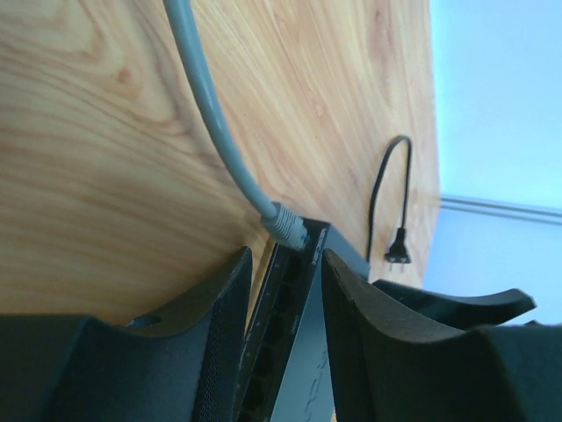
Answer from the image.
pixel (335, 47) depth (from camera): 8 inches
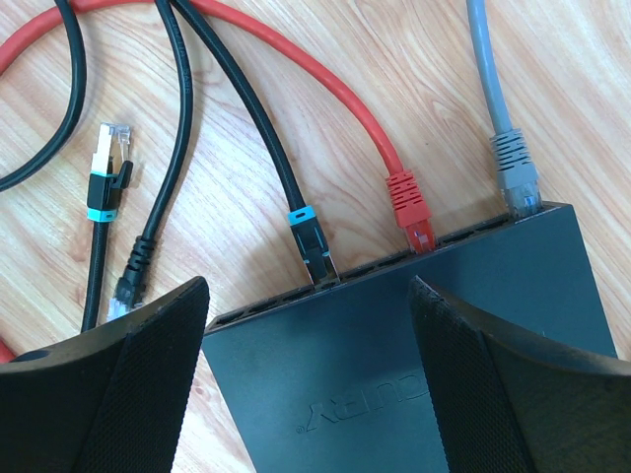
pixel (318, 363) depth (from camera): 6 inches
